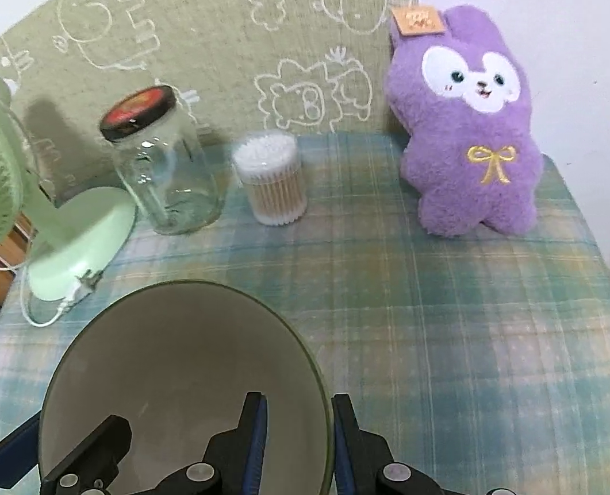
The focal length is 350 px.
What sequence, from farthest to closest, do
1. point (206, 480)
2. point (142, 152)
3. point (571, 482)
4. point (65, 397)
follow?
point (142, 152) → point (571, 482) → point (65, 397) → point (206, 480)

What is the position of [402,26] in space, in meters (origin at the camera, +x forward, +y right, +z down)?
(0.264, 0.086, -0.203)

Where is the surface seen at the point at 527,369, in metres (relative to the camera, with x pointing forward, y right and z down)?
(0.215, 0.168, 0.083)

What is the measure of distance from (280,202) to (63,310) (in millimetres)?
254

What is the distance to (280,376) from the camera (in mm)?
124

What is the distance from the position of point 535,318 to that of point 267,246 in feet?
0.80

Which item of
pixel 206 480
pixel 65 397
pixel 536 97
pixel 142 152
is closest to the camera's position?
pixel 206 480

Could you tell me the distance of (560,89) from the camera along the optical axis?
0.31 m

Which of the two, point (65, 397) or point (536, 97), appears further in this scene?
point (536, 97)

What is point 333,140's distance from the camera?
0.40 m

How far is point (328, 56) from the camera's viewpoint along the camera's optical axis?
1.105 ft

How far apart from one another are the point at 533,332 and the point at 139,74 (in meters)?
0.47

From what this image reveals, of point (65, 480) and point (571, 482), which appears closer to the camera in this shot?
point (65, 480)

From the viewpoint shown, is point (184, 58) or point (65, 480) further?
point (184, 58)

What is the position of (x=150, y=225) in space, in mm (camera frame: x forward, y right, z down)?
(375, -173, -30)

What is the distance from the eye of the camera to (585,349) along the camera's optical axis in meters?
0.21

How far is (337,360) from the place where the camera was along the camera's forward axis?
0.24m

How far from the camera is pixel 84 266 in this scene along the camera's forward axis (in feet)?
1.09

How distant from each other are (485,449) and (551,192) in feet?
0.95

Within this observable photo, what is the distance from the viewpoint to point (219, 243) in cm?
33.7

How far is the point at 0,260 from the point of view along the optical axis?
22.73 inches

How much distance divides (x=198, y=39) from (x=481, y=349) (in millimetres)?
393

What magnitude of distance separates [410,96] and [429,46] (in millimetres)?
52
